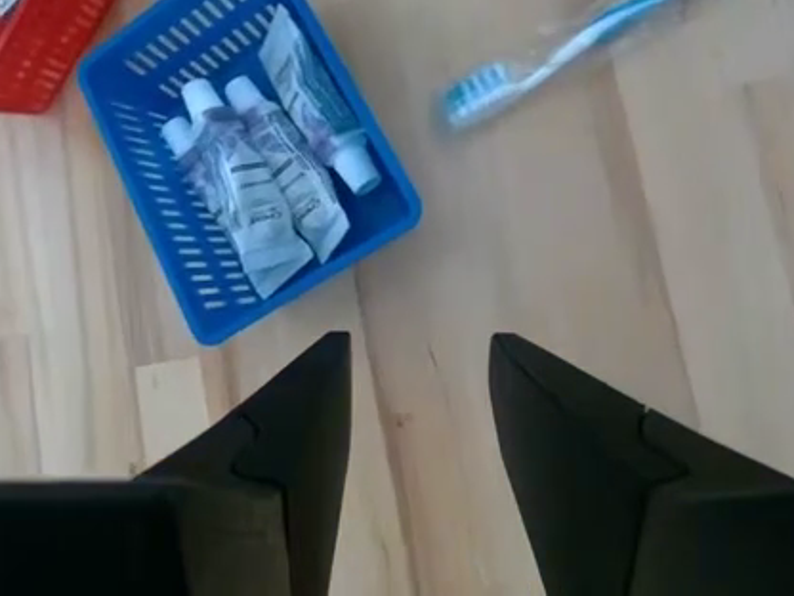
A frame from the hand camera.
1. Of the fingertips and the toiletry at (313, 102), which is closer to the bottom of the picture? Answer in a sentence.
The fingertips are nearer the bottom of the picture than the toiletry at (313, 102).
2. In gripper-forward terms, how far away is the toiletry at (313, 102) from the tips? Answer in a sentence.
The toiletry at (313, 102) is 8.0 in ahead.
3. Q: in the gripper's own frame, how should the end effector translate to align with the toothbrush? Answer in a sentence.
The move is 1.8 in to the right and 1.2 in up.
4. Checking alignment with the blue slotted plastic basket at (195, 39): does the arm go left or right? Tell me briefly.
Left, I think.
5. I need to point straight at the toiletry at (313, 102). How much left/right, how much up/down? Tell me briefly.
About 1.4 in to the left and 1.0 in up.
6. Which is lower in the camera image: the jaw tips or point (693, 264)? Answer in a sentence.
The jaw tips are lower in the camera image.
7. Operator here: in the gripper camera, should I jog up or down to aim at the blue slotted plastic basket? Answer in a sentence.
Shift up.
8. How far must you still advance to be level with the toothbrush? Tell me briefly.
Around 7.7 in to go.
